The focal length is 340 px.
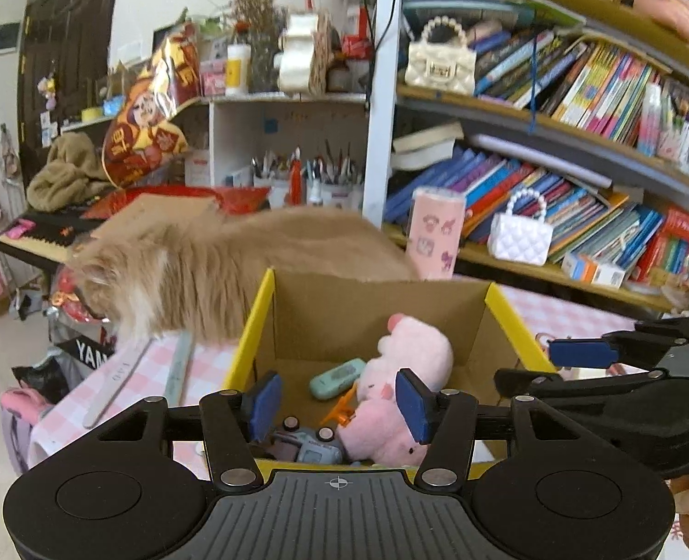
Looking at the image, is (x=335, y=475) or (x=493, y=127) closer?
(x=335, y=475)

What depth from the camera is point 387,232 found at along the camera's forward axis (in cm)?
67.3

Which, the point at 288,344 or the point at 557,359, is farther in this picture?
the point at 288,344

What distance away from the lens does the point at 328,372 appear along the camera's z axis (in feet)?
1.131

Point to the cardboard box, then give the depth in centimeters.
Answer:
(320, 317), 35.7 centimeters

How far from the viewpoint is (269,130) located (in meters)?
0.926

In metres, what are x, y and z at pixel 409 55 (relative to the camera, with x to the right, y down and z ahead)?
(0.114, -0.395, 0.501)

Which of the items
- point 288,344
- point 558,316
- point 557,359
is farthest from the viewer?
point 558,316

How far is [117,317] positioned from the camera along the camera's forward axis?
0.370m

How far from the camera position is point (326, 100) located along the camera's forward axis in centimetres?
63.8

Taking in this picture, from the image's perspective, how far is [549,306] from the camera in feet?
1.807

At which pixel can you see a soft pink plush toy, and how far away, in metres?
(422,354), 0.310 metres

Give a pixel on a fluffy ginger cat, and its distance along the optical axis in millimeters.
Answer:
(210, 262), 413 millimeters

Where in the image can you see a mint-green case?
[336, 378]

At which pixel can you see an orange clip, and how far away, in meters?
(341, 407), 0.269 meters

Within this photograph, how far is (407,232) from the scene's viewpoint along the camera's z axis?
0.679 meters

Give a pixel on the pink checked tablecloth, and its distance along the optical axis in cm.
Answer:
[146, 372], 33.9 cm

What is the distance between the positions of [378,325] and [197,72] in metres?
0.766

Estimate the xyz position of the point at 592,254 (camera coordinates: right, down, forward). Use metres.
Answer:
(0.539, -0.061, 0.601)

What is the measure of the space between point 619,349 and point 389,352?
211 millimetres

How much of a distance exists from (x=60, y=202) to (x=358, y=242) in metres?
0.892

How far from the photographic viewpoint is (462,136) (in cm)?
59.8

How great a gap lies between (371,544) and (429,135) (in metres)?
0.660
